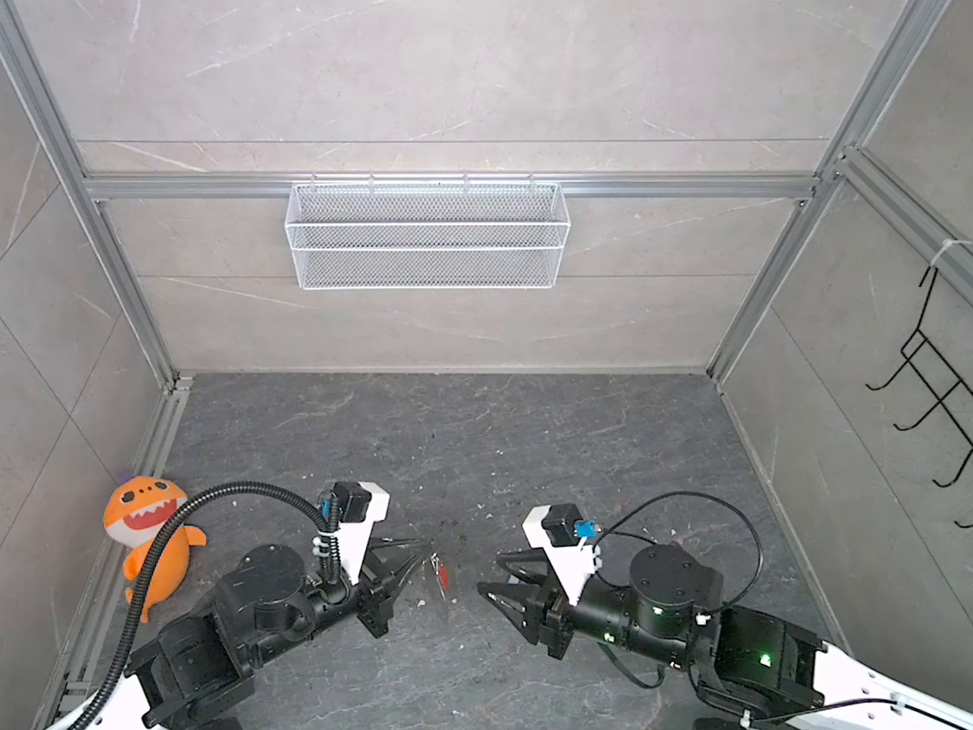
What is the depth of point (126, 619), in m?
0.462
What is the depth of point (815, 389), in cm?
98.1
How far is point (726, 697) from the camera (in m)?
0.476
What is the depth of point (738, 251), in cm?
104.2
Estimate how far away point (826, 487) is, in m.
0.972
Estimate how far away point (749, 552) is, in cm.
97.2
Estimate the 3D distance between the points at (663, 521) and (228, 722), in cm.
75.4
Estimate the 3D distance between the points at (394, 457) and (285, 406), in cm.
25.7
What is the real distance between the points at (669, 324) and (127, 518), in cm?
106.2
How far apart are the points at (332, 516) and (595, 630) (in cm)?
27.0
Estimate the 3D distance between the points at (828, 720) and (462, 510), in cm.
61.6
